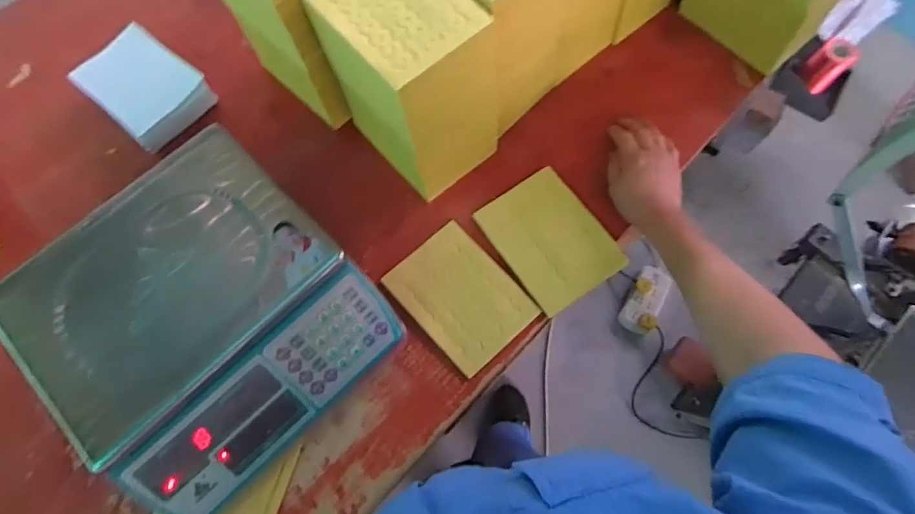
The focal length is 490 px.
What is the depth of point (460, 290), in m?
0.58
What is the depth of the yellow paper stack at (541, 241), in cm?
61.0
